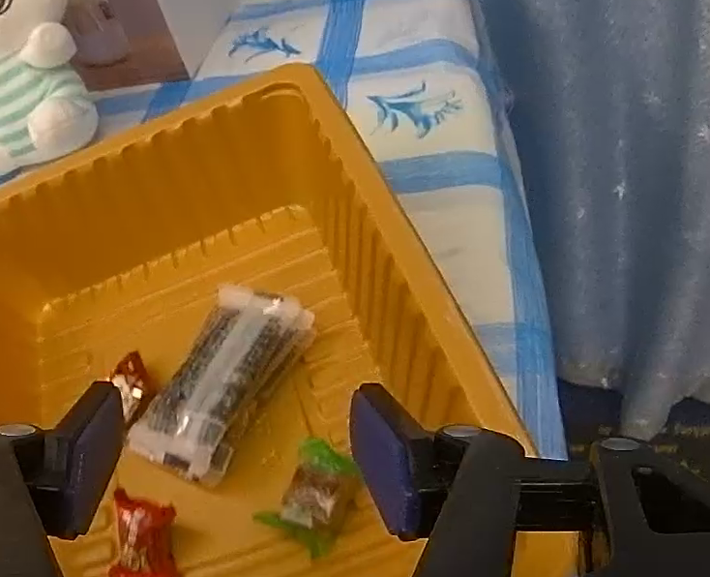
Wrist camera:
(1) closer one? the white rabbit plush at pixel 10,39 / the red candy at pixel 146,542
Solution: the red candy
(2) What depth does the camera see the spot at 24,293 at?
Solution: around 35.9 cm
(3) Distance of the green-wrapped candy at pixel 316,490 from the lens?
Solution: around 26.1 cm
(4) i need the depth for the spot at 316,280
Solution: around 34.4 cm
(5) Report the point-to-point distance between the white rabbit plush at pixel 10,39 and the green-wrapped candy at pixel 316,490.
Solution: around 33.3 cm
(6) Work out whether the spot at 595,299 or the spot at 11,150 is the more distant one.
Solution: the spot at 595,299
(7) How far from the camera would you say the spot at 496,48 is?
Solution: around 65.0 cm
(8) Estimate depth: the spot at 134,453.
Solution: around 30.2 cm
